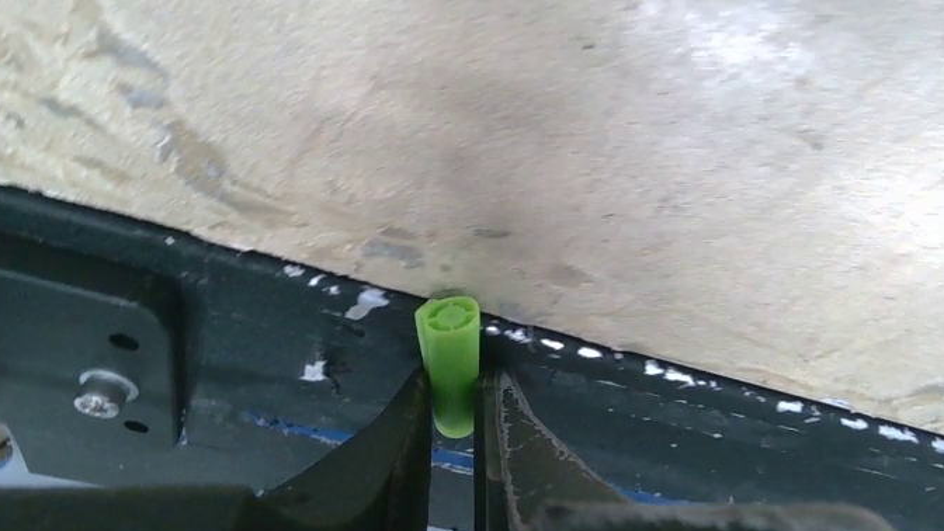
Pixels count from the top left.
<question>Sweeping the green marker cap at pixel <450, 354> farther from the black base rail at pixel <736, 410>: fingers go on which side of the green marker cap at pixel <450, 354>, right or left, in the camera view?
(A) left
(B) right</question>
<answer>B</answer>
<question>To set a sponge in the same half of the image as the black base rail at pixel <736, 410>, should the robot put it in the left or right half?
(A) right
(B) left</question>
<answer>A</answer>
